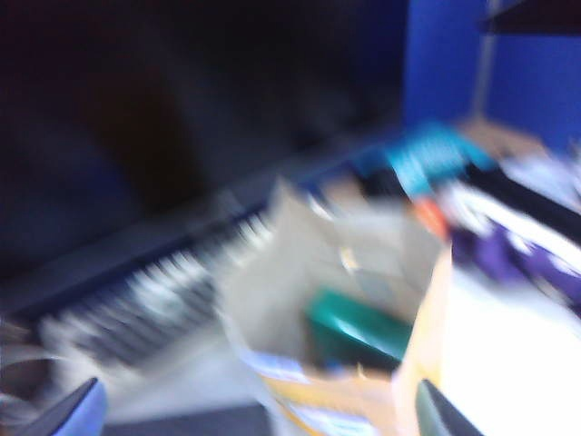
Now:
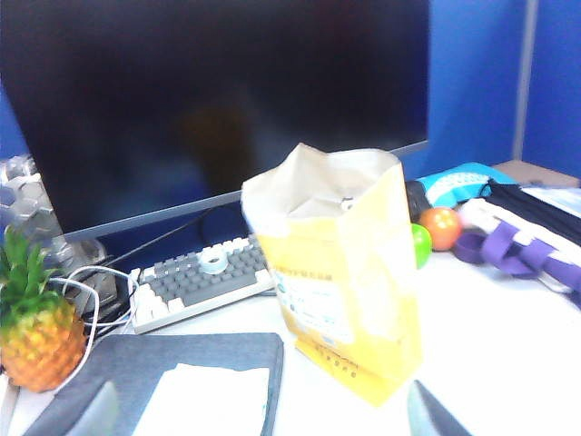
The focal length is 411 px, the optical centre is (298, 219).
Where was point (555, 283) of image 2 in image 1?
[555, 293]
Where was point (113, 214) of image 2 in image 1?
[19, 289]
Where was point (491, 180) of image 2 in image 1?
[470, 165]
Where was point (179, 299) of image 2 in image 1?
[129, 365]
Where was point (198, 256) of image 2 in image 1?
[145, 299]
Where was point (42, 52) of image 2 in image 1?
out of view
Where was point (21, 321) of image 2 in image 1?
out of view
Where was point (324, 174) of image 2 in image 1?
[321, 237]
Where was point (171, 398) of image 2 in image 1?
out of view
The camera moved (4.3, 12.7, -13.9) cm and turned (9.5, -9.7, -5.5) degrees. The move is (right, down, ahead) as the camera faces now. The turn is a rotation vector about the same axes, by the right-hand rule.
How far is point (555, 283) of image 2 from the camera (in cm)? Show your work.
Same point in image 1: (555, 293)
Lens distortion: small
Without the rotation = (555, 293) rotated by (-9.5, 9.7, 5.5) degrees = (669, 416)
Parallax in y = 416 - 283 = 133 px
Pixels from centre = 416 - 219 = 197 px
Depth = (focal length * move down - pixels from centre * move ahead) / parallax = (411 * 12.7 - 197 * (-13.9)) / 133 = (5219.7 - (-2738.3)) / 133 = 7958 / 133 = 59.8 cm
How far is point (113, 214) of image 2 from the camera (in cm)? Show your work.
Same point in image 1: (19, 289)
Lens distortion: small
Without the rotation = (19, 289) rotated by (-9.5, 9.7, 5.5) degrees = (95, 329)
Parallax in y = 329 - 214 = 115 px
Pixels from centre = 329 - 219 = 110 px
Depth = (focal length * move down - pixels from centre * move ahead) / parallax = (411 * 12.7 - 110 * (-13.9)) / 115 = (5219.7 - (-1529)) / 115 = 6748.7 / 115 = 58.7 cm
